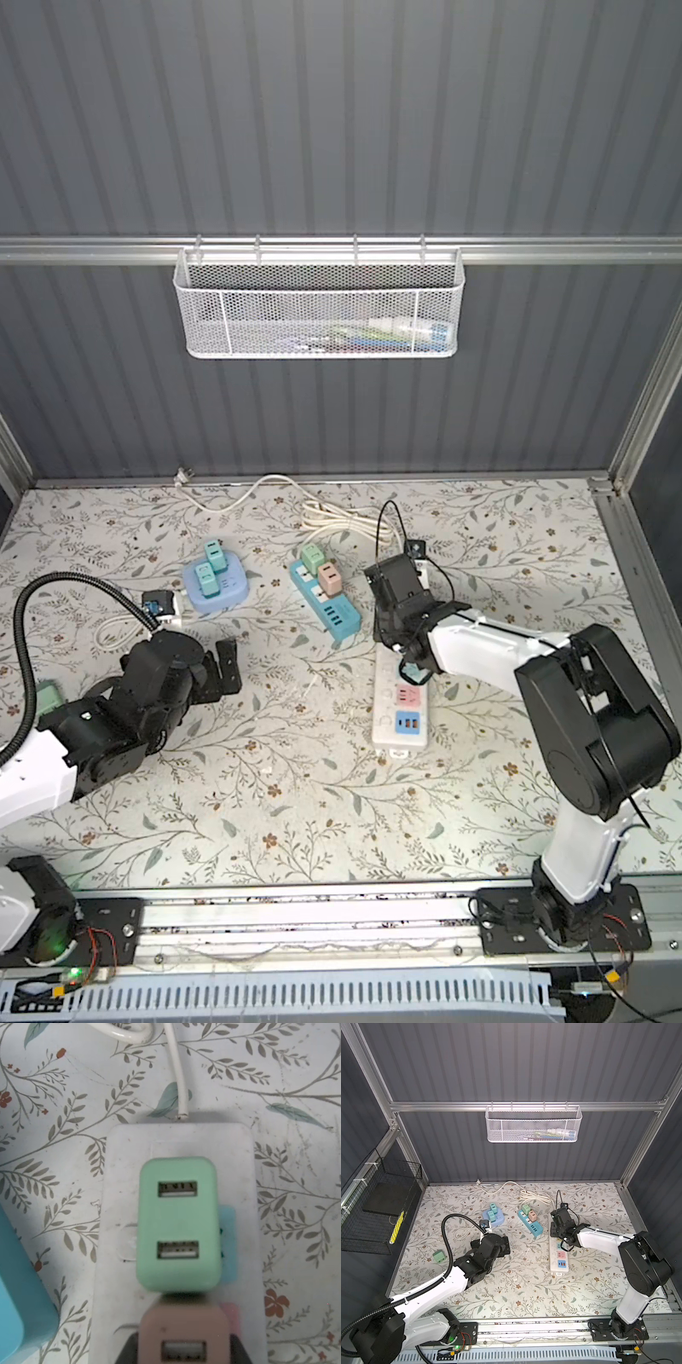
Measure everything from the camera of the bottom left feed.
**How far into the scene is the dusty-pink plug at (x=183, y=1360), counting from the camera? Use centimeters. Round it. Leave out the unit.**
7

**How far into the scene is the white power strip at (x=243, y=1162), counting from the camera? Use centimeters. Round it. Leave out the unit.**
13

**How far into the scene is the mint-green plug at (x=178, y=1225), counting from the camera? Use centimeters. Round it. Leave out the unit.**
8

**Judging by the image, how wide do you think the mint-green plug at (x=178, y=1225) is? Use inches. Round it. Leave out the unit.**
1

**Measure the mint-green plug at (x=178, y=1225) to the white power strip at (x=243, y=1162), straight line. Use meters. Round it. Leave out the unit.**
0.07

